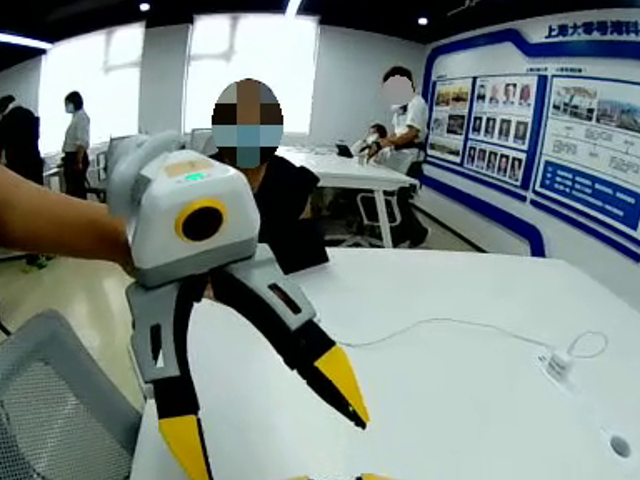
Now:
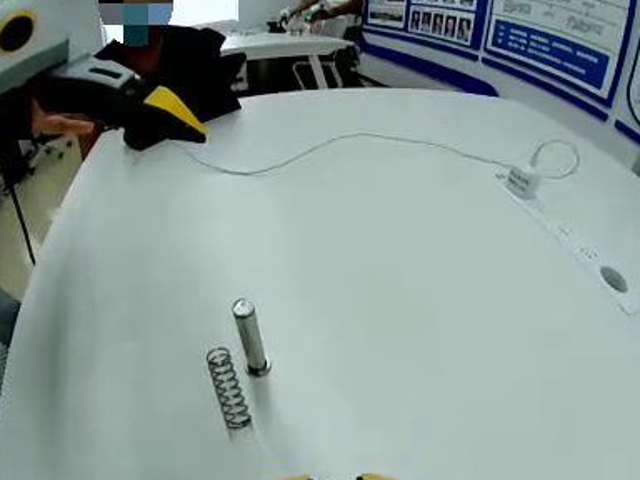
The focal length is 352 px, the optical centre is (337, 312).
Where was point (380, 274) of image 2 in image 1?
[451, 450]
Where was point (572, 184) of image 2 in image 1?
[601, 357]
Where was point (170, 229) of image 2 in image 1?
[289, 387]
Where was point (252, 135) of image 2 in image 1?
[345, 300]
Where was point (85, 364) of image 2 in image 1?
out of view
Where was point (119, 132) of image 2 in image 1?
hidden
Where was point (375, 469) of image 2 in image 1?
out of view
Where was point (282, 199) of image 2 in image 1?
[378, 376]
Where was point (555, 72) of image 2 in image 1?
[596, 215]
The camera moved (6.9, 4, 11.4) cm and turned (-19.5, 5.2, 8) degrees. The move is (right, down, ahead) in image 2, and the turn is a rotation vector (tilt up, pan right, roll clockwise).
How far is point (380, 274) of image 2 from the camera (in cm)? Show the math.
In image 1: (451, 450)
Lens distortion: too large to triangulate
Depth by eye ≈ 28.0 cm
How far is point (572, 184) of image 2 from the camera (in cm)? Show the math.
In image 1: (601, 357)
Lens distortion: too large to triangulate
Depth by eye ≈ 45.7 cm
